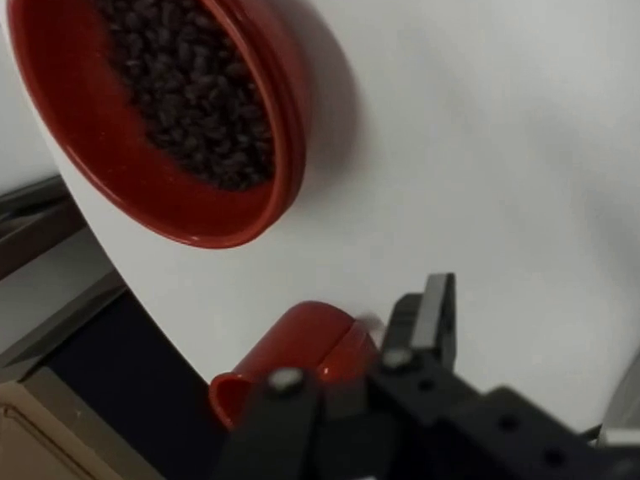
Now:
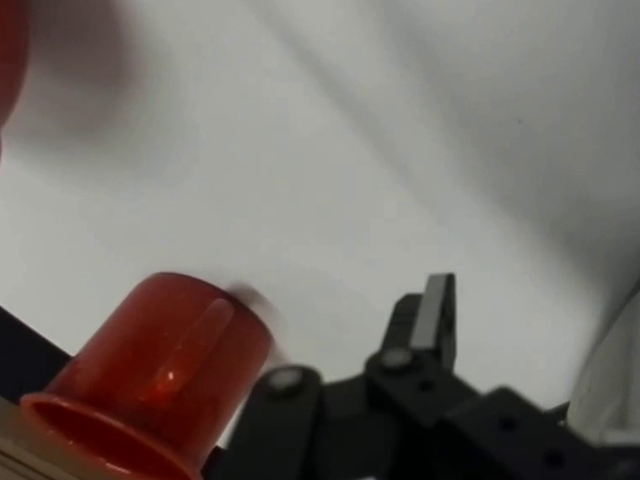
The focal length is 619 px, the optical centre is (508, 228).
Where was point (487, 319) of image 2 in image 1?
[552, 350]
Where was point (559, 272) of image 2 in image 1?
[608, 316]
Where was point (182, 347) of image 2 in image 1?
[328, 354]
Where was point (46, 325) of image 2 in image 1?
[187, 341]
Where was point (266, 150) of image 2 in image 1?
[426, 220]
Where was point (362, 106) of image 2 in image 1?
[498, 198]
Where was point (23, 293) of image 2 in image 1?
[182, 313]
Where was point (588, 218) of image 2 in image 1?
[632, 280]
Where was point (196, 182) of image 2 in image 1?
[367, 237]
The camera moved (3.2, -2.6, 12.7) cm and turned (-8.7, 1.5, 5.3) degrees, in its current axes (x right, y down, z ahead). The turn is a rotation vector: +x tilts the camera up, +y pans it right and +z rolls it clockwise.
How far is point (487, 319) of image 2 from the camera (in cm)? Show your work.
In image 1: (552, 350)
Lens distortion: small
Corrected for the turn = (552, 350) rotated by (8.7, -1.5, -5.3) degrees = (542, 251)
Disparity in y = 251 - 319 = -68 px
Pixels from centre = 251 - 228 = 23 px
Depth = (focal length × move down - pixels from centre × move ahead) / disparity = (619 × (-2.6) - 23 × 12.7) / (-68) = (-1609.4 - 292.1) / (-68) = -1901.5 / (-68) = 28.0 cm
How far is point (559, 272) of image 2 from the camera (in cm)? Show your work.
In image 1: (608, 316)
Lens distortion: small
Corrected for the turn = (608, 316) rotated by (8.7, -1.5, -5.3) degrees = (594, 213)
Disparity in y = 213 - 272 = -59 px
Pixels from centre = 213 - 228 = -15 px
Depth = (focal length × move down - pixels from centre × move ahead) / disparity = (619 × (-2.6) - (-15) × 12.7) / (-59) = (-1609.4 - (-190.5)) / (-59) = -1418.9 / (-59) = 24.0 cm
